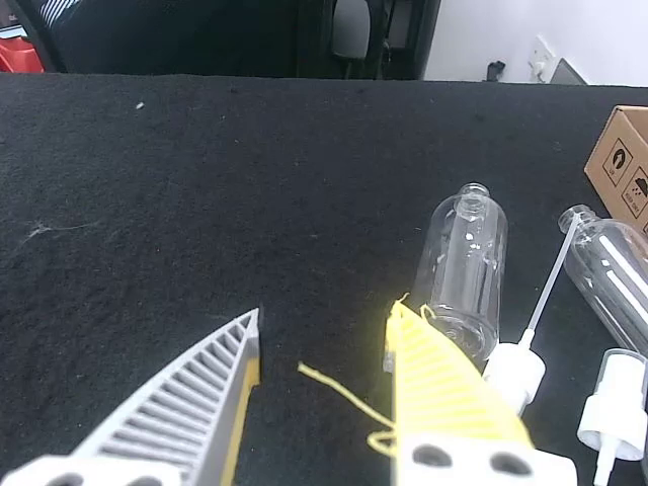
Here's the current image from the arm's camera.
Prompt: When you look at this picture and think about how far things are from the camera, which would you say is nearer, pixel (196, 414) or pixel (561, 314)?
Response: Pixel (196, 414).

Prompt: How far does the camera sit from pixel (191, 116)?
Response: Approximately 37 cm.

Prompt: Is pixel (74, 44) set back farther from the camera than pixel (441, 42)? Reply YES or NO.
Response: NO.

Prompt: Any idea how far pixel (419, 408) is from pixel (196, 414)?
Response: Approximately 4 cm.

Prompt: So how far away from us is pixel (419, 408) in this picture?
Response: Approximately 9 cm.

